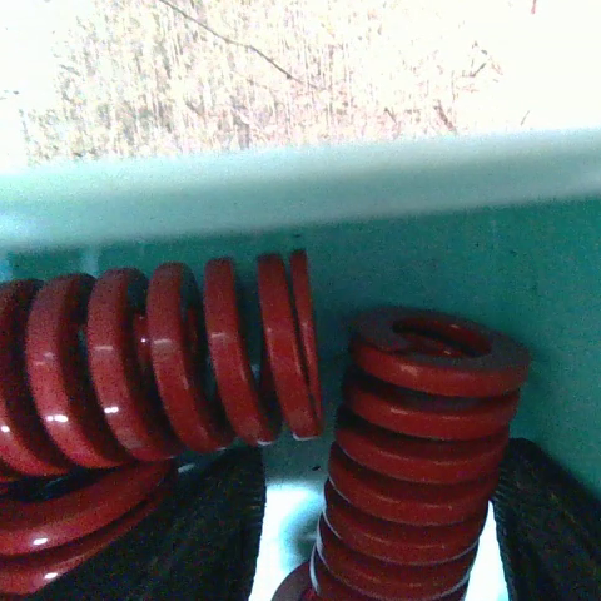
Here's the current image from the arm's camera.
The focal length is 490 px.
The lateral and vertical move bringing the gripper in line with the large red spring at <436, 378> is 10 mm to the right and 27 mm up.
